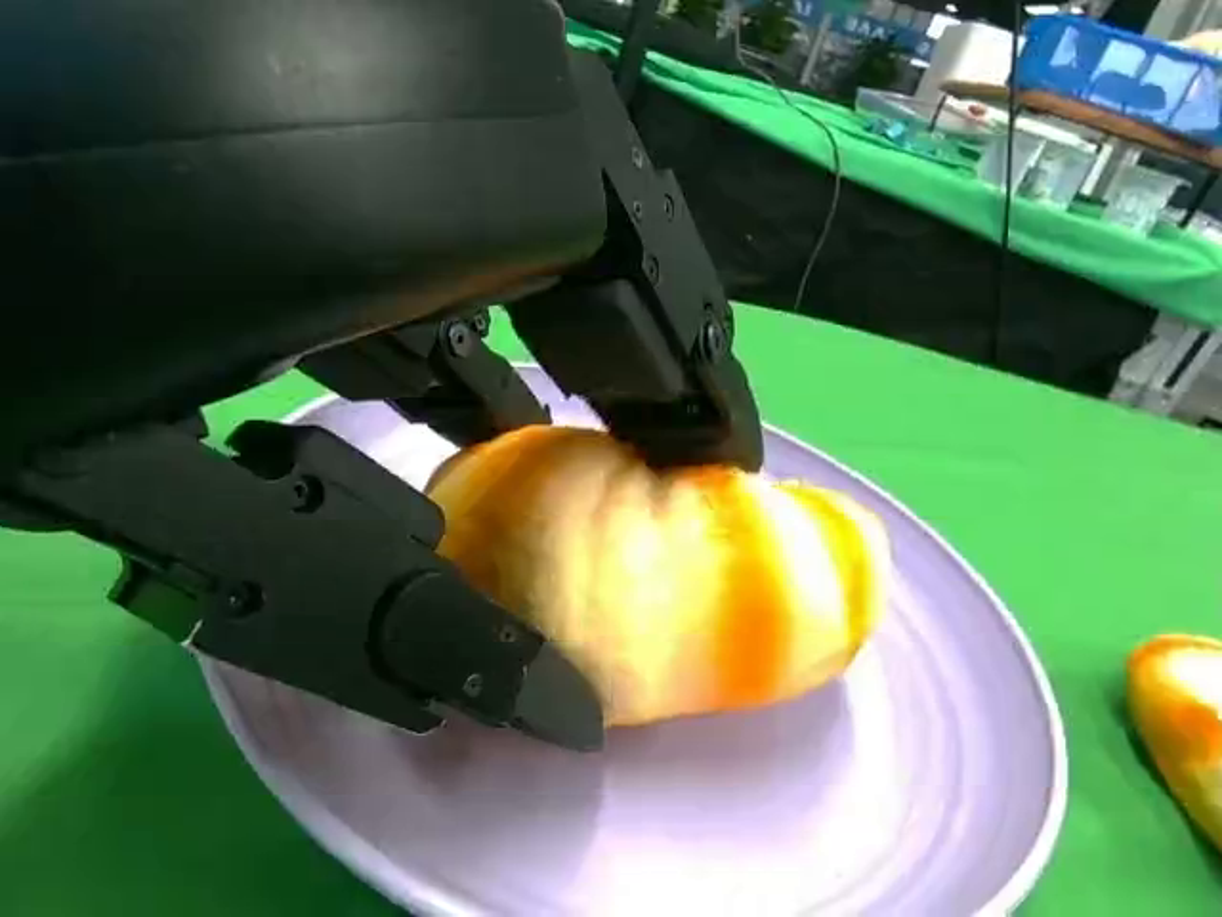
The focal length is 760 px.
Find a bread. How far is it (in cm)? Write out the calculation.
Location: (701, 591)
Edges: (609, 724), (674, 471)
Span in pixels = √((674 - 609)² + (724 - 471)²) = 261 px
True span ≈ 4.7 cm
Distance = focal length × true span / span in pixels = 760 × 4.7 / 261 = 13.7 cm
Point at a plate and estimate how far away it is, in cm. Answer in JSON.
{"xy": [902, 791], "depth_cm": 16.4}
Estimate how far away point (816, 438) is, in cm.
32.5
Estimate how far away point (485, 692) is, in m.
0.105
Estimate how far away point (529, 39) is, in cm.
7.8
